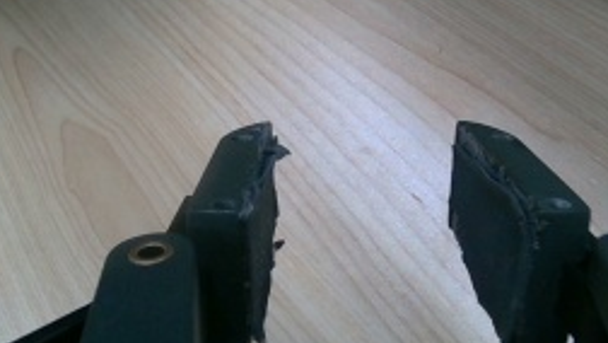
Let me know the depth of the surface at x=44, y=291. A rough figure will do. Depth: 19 cm.
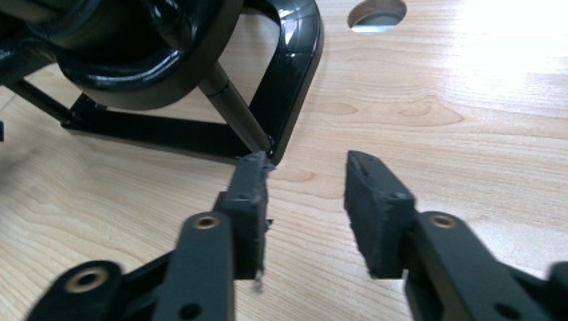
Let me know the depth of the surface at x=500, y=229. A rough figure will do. Depth: 15 cm.
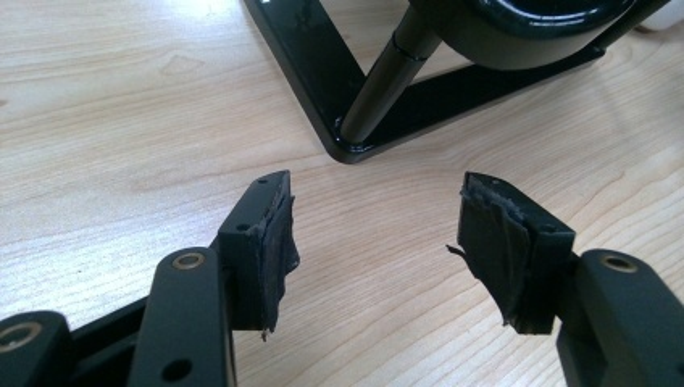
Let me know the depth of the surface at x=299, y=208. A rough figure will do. Depth: 17 cm.
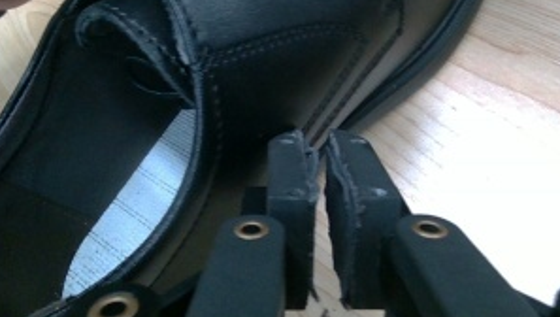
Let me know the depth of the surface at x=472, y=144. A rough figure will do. Depth: 16 cm.
